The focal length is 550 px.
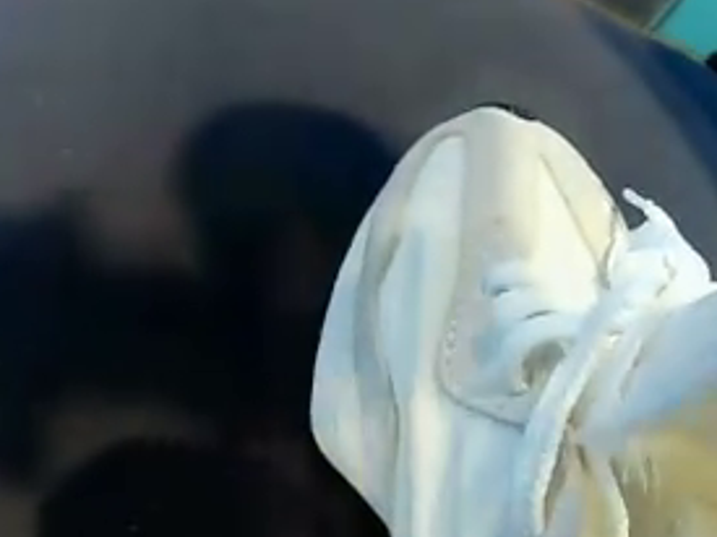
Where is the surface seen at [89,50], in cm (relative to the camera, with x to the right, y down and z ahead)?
(-12.7, -10.8, 22.5)

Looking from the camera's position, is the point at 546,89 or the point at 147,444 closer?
the point at 147,444

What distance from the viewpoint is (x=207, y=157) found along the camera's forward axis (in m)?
0.206

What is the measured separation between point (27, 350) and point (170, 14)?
176 millimetres

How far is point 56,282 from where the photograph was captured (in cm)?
16.9

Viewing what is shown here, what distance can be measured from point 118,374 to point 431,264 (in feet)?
0.340

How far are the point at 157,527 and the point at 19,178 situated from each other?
0.142m

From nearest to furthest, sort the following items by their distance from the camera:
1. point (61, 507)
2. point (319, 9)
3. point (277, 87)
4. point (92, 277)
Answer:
point (61, 507) < point (92, 277) < point (277, 87) < point (319, 9)

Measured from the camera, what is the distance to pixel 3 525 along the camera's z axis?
12.9 centimetres

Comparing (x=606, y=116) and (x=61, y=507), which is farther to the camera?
(x=606, y=116)

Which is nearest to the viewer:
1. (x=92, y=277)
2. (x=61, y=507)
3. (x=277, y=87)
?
(x=61, y=507)

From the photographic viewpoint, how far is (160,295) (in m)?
0.175

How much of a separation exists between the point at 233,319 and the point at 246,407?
3.0 centimetres

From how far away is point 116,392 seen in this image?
0.157 metres

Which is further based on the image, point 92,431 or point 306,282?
point 306,282

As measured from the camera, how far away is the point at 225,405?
16.2 cm

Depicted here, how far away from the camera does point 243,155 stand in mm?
209

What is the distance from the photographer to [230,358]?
17.0 centimetres

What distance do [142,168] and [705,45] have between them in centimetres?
262.0

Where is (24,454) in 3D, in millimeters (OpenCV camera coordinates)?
(-105, 50, 141)

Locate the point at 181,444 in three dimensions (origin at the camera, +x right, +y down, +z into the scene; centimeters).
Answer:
(-5.4, 5.0, 15.3)

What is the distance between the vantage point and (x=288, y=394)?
167 mm

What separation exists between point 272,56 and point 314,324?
135 mm
